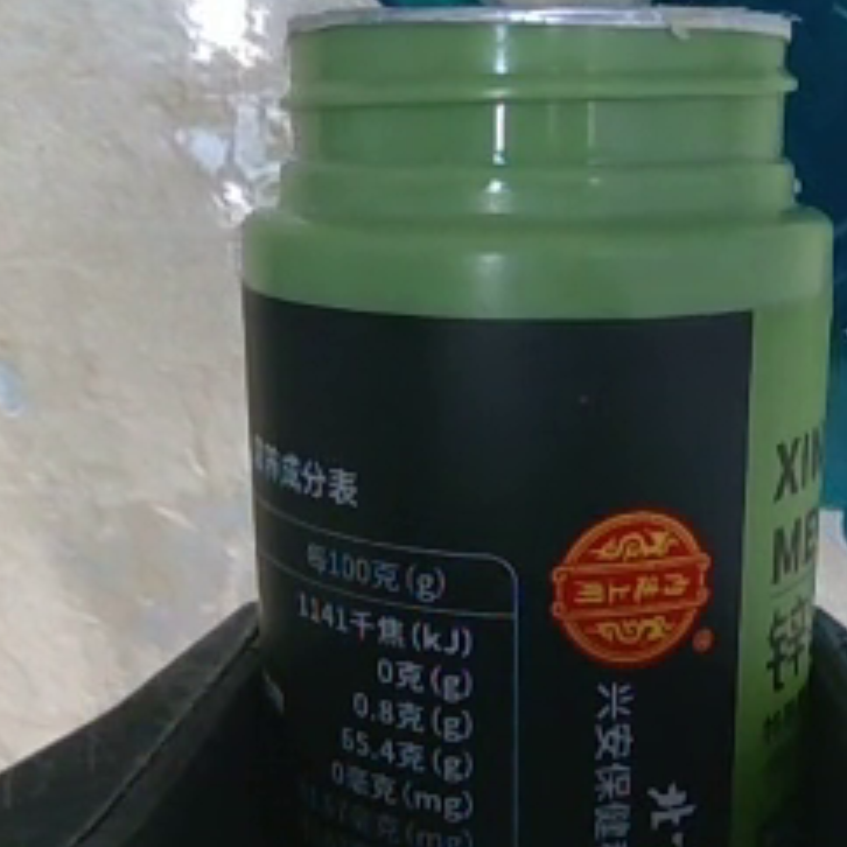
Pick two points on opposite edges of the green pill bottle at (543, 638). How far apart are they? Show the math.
Actual size ≈ 4.5 cm
Endpoints: (264, 638), (810, 638)
Apparent size = 810 - 264 = 546 px
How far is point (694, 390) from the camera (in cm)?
9.9
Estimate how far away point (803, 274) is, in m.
0.105
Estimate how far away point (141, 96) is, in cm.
16.2
